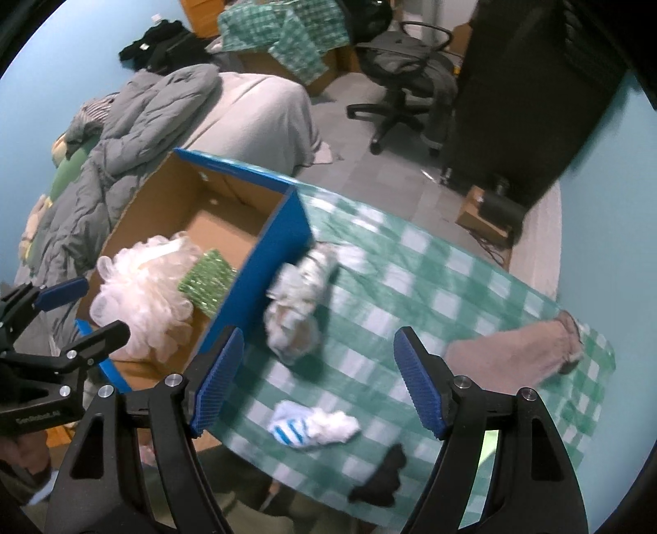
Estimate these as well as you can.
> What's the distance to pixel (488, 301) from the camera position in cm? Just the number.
28.0
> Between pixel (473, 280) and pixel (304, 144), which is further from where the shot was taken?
pixel (304, 144)
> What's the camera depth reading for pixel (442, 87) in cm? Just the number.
76.4
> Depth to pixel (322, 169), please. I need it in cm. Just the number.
125.4
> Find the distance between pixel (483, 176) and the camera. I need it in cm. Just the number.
90.6
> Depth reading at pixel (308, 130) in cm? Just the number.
113.8
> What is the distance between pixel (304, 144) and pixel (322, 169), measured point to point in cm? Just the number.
16.6
